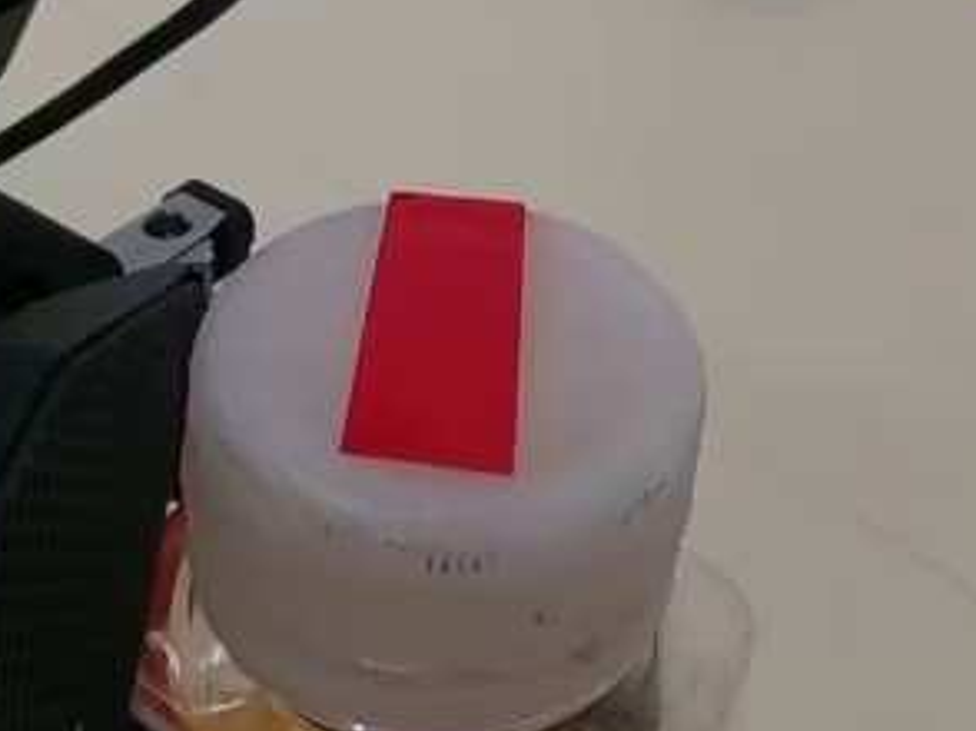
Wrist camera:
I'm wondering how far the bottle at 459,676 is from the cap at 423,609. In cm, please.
About 0.7 centimeters
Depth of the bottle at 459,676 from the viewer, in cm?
About 9.1 centimeters
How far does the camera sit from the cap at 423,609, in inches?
About 3.4 inches
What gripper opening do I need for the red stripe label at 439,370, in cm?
About 1.1 centimeters
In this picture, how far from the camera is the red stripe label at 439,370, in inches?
About 3.7 inches
